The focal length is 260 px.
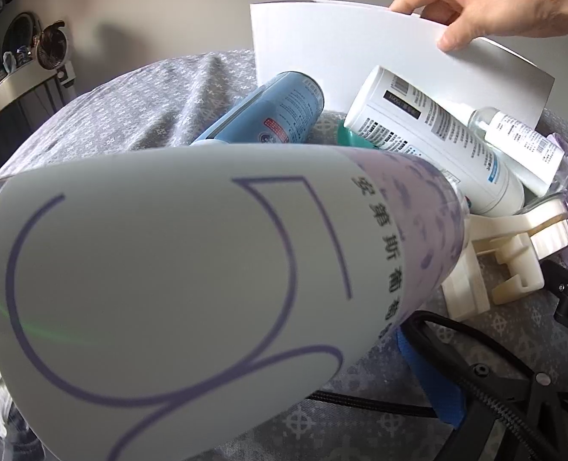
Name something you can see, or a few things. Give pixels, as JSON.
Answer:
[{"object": "white bottle", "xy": [430, 143]}, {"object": "white box", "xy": [374, 58]}, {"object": "blue can", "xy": [276, 105]}]

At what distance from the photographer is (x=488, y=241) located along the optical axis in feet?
0.381

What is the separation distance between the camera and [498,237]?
0.379 ft

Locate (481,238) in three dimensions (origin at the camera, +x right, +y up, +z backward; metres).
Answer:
(0.108, -0.004, -0.114)

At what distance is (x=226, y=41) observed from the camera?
2.491 feet

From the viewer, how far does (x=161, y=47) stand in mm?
745

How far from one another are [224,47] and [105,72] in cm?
55.0

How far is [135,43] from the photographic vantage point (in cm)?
70.6

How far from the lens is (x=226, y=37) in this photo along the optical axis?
74.7 centimetres

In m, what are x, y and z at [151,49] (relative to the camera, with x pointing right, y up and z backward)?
(-0.521, 0.712, -0.740)

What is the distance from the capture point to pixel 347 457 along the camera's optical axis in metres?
0.078

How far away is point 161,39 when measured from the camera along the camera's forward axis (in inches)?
28.23
